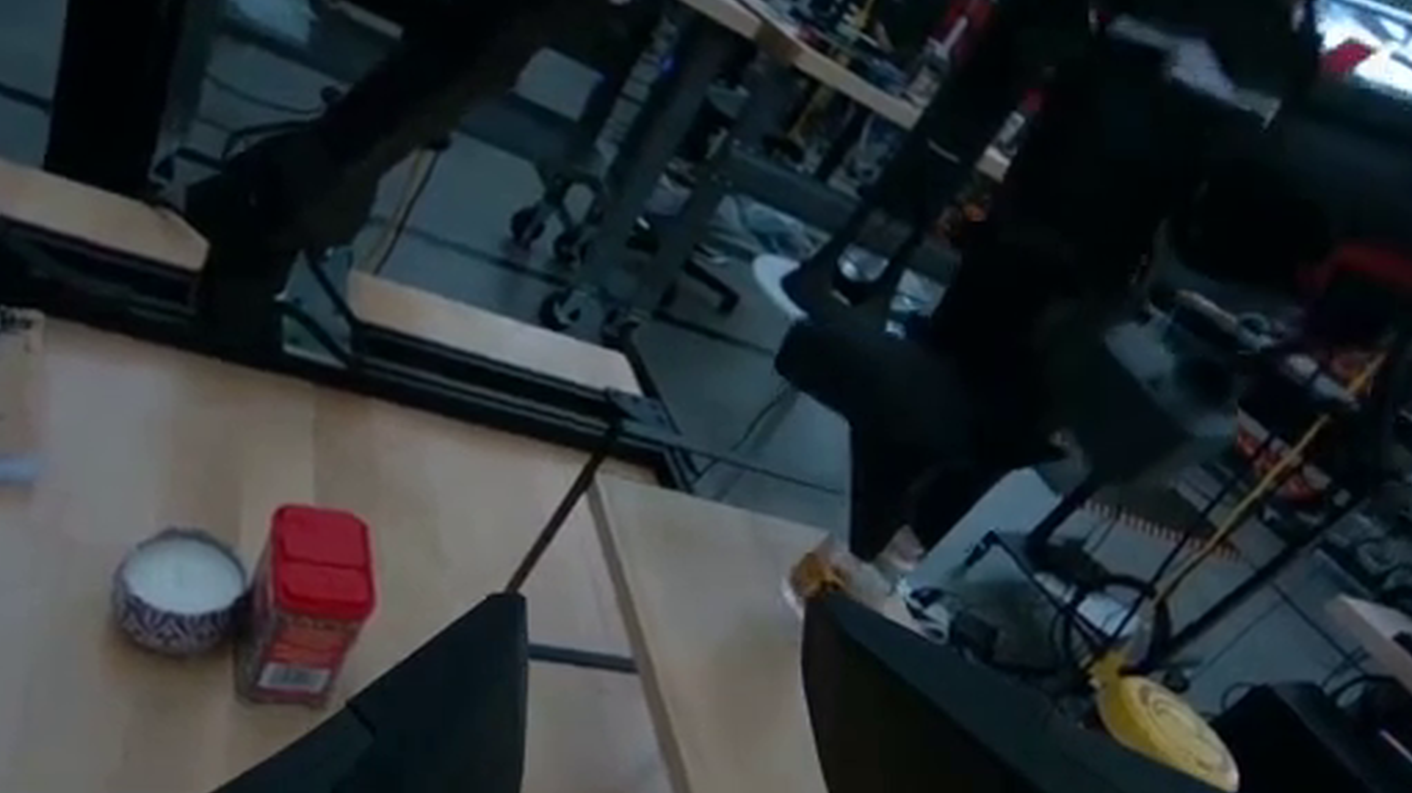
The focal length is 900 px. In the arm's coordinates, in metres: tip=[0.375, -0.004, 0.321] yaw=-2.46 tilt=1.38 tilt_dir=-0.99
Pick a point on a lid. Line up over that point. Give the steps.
Lid: pixel (319, 534)
Where the gripper would land: below the image
Error right in the image ~ -0.044 m
Error up in the image ~ 0.266 m
Image right, in the arm's axes = (cos(yaw), sin(yaw)) = (cos(-2.46), sin(-2.46)) = (-0.777, -0.630)
Image up, in the arm's axes = (-sin(yaw), cos(yaw)) = (0.630, -0.777)
Move = error right * image right + error up * image up = -0.044 * (-0.777, -0.630) + 0.266 * (0.630, -0.777) = (0.202, -0.179) m
Target = tip + move = (0.375, -0.004) + (0.202, -0.179) = (0.577, -0.183) m
Distance to move = sqrt(0.202**2 + (-0.179)**2) = 0.270 m
Already lined up (within 0.02 m)? 0.270 >= 0.02, so no
